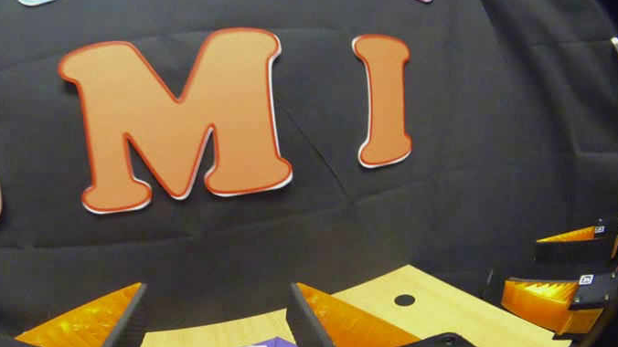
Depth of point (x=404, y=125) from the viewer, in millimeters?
About 427 mm.
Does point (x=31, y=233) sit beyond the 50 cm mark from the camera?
nope
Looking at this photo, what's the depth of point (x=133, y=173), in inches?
Looks like 12 in.
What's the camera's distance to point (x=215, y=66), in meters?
About 0.29 m from the camera.
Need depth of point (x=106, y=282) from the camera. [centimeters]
About 34 cm from the camera.
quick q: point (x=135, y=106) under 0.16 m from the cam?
nope
